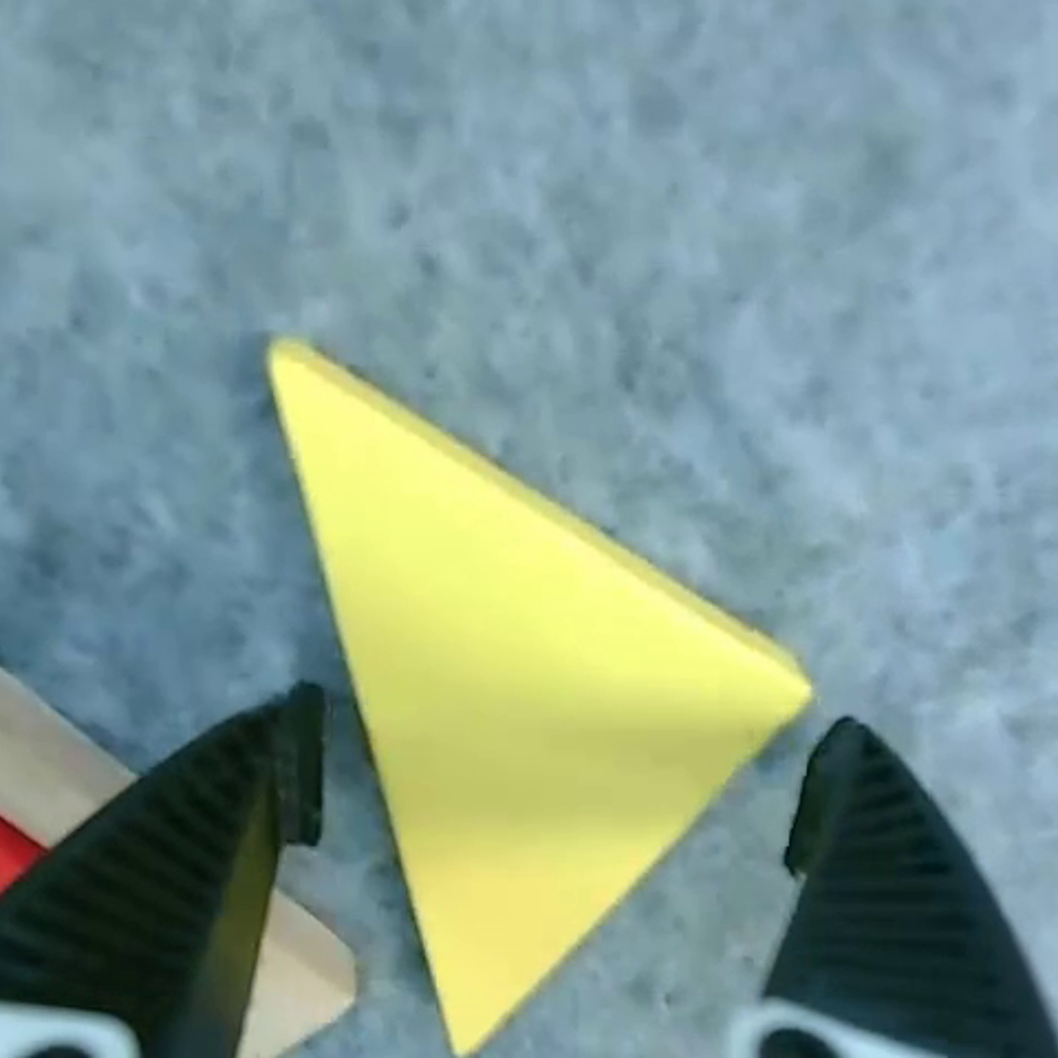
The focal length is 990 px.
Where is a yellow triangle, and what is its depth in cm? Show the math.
Location: (565, 704)
Edges: (360, 700), (709, 605)
Size in pixels = √((709 − 360)² + (700 − 605)²) = 362 px
Real size ≈ 4.0 cm
Depth = focal length × real size ÷ size in pixels = 990 × 4.0 ÷ 362 = 10.9 cm
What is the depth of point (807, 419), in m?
0.104
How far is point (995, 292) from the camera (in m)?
0.098
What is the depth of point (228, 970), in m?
0.089
